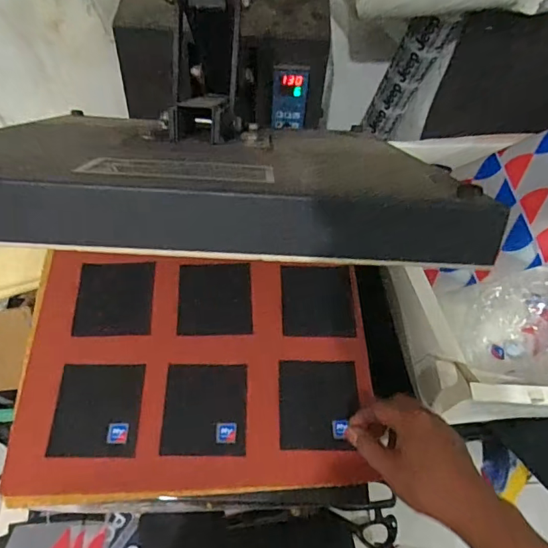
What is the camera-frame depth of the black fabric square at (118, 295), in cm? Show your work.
Edge pixels: (76, 299), (152, 299)
Actual size across the view ≈ 9.2 cm
Apparent size = 152 - 76 = 76 px
Focal length ≈ 470 px
Distance from the camera = focal length · actual size / apparent size = 470 · 9.2 / 76 = 56.9 cm
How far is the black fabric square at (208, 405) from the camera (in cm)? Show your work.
Edge pixels: (203, 364), (203, 456)
Actual size across the view ≈ 10.0 cm
Apparent size = 456 - 364 = 92 px
Distance from the camera = focal length · actual size / apparent size = 470 · 10.0 / 92 = 51.1 cm
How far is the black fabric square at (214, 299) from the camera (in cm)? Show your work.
Edge pixels: (178, 299), (251, 299)
Actual size across the view ≈ 8.9 cm
Apparent size = 251 - 178 = 73 px
Distance from the camera = focal length · actual size / apparent size = 470 · 8.9 / 73 = 57.3 cm
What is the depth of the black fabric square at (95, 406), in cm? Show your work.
Edge pixels: (54, 412), (140, 412)
Actual size across the view ≈ 9.2 cm
Apparent size = 140 - 54 = 86 px
Distance from the camera = focal length · actual size / apparent size = 470 · 9.2 / 86 = 50.3 cm
